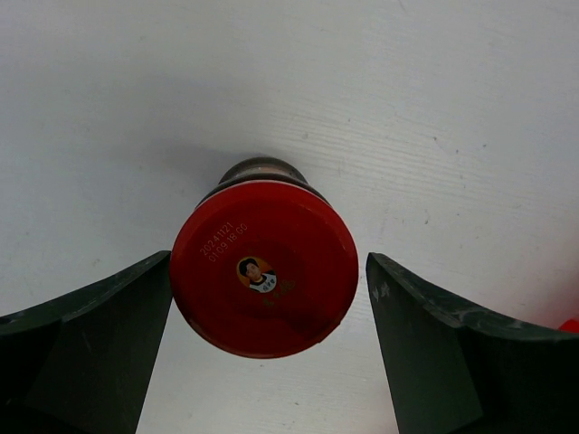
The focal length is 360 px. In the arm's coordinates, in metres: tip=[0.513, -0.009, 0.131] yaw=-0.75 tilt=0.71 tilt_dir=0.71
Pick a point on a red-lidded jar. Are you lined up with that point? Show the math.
Red-lidded jar: pixel (264, 258)
Going straight down, the gripper lands at: (270, 260)
Gap right in the image ≈ -0.003 m
Gap up in the image ≈ 0.007 m
Image right, in the arm's axes = (cos(yaw), sin(yaw)) = (cos(-0.75), sin(-0.75)) = (0.732, -0.682)
Image up, in the arm's axes = (-sin(yaw), cos(yaw)) = (0.682, 0.732)
Move = gap right · image right + gap up · image up = -0.003 · (0.732, -0.682) + 0.007 · (0.682, 0.732) = (0.003, 0.007) m
New position = tip + move = (0.513, -0.009) + (0.003, 0.007) = (0.516, -0.002) m
Distance to move = √(0.003² + 0.007²) = 0.008 m
Lined up (within 0.02 m)? 0.008 < 0.02, so yes
